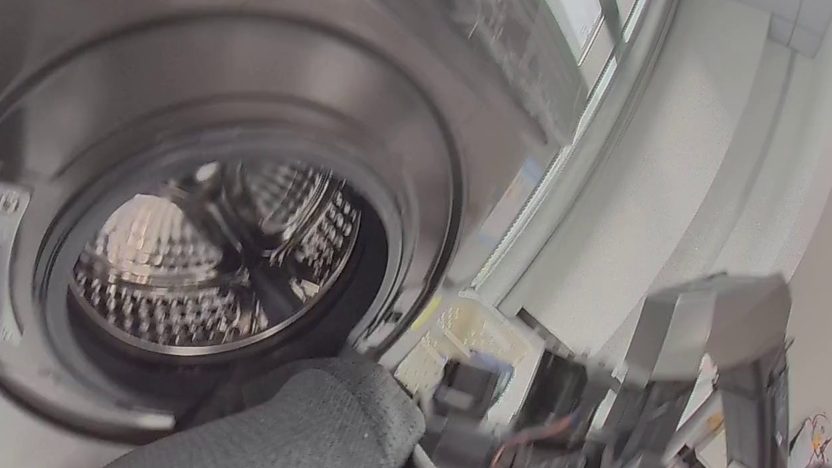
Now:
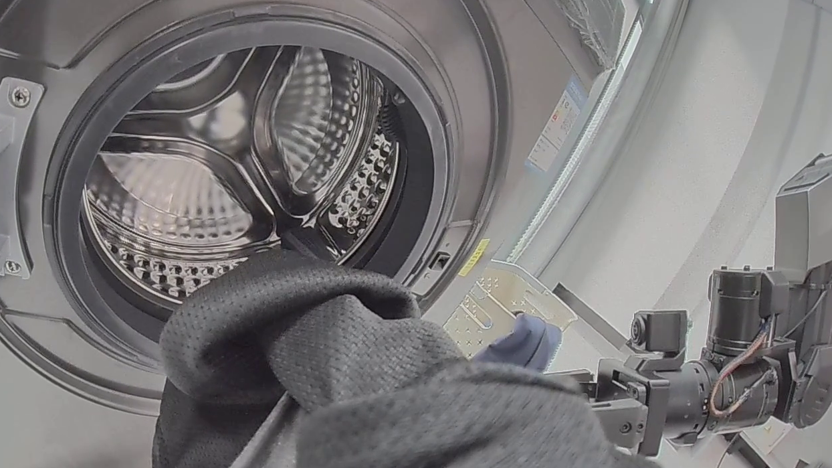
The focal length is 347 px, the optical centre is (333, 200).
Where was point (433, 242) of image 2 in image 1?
[387, 303]
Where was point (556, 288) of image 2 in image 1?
[519, 312]
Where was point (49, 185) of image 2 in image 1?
[38, 275]
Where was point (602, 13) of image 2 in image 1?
[565, 95]
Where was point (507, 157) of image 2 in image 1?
[459, 231]
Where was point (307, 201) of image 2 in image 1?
[275, 238]
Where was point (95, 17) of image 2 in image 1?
[76, 136]
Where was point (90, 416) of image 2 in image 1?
[69, 447]
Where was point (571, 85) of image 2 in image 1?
[527, 163]
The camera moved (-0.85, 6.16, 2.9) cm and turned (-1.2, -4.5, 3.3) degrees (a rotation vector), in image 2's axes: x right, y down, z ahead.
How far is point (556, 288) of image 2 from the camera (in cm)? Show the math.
In image 1: (519, 312)
Lens distortion: too large to triangulate
Estimated depth ≈ 207.2 cm
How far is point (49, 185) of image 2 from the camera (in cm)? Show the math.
In image 1: (38, 275)
Lens distortion: too large to triangulate
Estimated depth ≈ 16.5 cm
